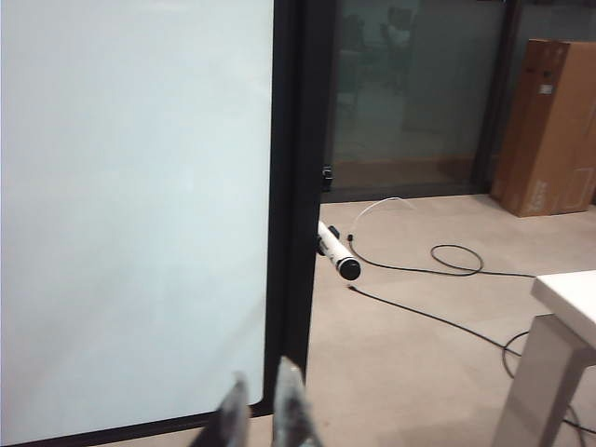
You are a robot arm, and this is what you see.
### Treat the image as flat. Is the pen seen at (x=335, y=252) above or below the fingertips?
above

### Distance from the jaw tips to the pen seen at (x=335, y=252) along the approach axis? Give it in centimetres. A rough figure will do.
18cm

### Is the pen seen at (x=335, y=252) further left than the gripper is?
no

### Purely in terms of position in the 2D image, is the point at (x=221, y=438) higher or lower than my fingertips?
lower

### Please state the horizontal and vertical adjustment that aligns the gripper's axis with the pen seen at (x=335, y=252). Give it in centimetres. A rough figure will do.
3cm right; 9cm down

